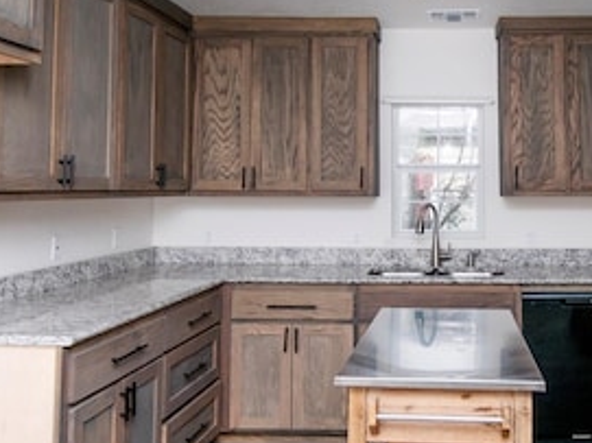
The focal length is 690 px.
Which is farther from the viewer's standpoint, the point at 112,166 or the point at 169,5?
the point at 169,5

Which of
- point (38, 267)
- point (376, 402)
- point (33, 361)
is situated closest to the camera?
point (376, 402)

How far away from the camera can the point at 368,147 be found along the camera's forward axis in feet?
14.2

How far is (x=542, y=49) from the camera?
13.5 ft

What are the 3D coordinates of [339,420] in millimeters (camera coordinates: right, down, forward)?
(250, 1144, 3920)

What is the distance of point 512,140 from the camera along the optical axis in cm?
412

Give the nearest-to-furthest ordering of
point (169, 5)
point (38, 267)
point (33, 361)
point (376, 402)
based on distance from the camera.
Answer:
point (376, 402), point (33, 361), point (38, 267), point (169, 5)

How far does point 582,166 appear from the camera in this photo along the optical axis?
4016 mm

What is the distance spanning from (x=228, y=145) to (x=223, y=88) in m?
0.34

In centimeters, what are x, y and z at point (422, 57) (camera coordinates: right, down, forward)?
(84, -106, 462)

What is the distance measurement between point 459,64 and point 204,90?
1.62 m

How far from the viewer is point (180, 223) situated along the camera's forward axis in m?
4.87

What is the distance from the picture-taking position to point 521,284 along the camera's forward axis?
12.2 feet

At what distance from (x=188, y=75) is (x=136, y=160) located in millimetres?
864

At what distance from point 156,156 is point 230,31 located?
988mm

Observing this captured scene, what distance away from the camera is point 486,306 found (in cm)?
374

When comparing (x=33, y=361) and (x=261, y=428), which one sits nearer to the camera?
(x=33, y=361)

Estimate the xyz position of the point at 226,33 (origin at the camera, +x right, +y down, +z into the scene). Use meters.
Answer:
(-0.38, -1.11, 4.54)

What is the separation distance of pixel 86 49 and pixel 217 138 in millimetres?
1223

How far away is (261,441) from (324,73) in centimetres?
225

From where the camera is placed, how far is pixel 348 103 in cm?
438

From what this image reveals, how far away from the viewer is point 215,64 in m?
4.55

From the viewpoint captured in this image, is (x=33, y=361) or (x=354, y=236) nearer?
(x=33, y=361)
